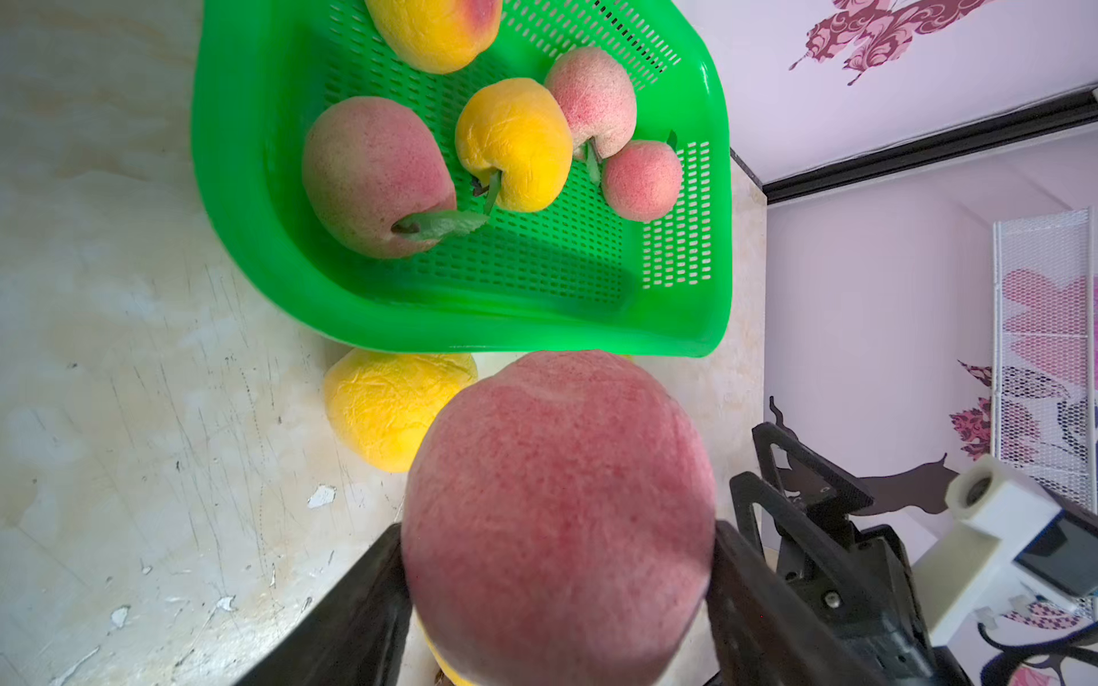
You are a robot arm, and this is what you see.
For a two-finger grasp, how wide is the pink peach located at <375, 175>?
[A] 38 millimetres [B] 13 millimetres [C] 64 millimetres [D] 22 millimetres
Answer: [C]
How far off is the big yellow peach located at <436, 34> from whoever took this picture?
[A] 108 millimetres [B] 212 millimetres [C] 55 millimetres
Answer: [B]
